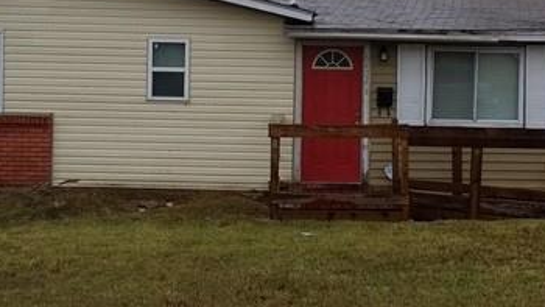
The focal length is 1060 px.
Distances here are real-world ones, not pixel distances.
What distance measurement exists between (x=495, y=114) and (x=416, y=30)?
187 centimetres

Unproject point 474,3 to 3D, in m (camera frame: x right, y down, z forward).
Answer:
(3.29, -2.43, 17.15)

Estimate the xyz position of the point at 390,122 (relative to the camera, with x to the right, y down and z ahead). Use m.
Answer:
(1.72, -0.45, 15.47)

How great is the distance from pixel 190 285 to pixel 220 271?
58 cm

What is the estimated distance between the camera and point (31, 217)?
44.7 feet

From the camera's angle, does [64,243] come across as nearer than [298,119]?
Yes

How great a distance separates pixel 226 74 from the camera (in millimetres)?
15223

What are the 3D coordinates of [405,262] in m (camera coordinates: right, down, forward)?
(1.20, 0.98, 9.65)

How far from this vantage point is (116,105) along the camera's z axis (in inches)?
602

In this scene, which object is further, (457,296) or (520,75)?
(520,75)

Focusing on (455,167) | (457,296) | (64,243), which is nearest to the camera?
(457,296)

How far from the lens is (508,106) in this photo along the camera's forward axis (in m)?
15.6

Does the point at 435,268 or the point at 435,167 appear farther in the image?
the point at 435,167

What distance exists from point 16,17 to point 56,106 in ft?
4.57

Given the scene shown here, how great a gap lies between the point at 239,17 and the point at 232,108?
1.30 metres

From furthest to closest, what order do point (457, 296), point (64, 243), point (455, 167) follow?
point (455, 167) → point (64, 243) → point (457, 296)

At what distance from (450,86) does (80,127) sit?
17.9 feet

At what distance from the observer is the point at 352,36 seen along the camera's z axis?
14.9 m

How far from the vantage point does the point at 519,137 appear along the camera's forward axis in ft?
42.9

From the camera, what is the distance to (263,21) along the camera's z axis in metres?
15.2

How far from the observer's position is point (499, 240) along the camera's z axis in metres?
10.8

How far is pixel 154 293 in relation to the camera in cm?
859

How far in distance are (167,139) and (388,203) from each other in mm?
3813
